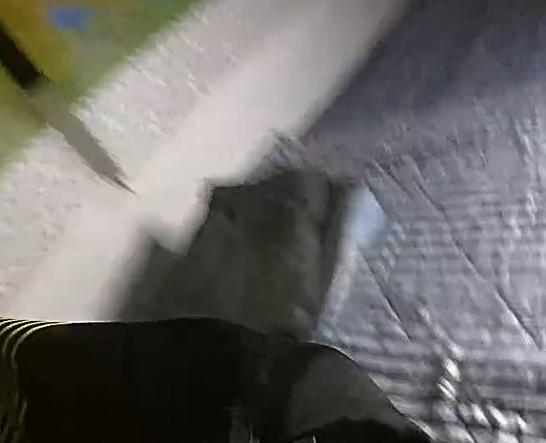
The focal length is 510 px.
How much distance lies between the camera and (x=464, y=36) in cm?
103.8

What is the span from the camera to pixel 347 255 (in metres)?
0.640

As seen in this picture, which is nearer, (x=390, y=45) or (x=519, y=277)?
(x=519, y=277)

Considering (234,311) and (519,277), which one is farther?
(234,311)

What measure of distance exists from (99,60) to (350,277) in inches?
21.12

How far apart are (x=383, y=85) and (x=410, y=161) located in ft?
1.194

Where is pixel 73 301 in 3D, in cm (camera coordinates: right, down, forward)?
(-32.8, 12.8, 80.0)

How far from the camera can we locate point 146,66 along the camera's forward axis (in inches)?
33.91

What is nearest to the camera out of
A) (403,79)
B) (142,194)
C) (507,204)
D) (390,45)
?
(507,204)

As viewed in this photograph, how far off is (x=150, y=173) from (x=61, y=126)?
199mm

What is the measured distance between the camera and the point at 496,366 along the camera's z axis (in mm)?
427

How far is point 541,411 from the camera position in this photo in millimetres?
365

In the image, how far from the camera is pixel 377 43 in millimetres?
1346

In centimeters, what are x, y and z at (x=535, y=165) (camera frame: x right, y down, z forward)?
(33.3, -7.7, 59.7)

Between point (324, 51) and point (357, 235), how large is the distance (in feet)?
2.281

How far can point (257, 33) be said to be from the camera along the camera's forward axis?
1045 mm

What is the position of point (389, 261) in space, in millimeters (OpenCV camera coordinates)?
(146, 49, 635)

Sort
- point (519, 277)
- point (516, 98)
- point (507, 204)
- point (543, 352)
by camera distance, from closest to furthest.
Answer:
point (543, 352) → point (519, 277) → point (507, 204) → point (516, 98)

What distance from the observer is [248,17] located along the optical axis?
1.030m

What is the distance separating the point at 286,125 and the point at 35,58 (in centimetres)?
56.2

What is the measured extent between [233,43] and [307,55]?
0.737ft

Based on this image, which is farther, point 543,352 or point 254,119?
point 254,119

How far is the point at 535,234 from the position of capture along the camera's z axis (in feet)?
1.695
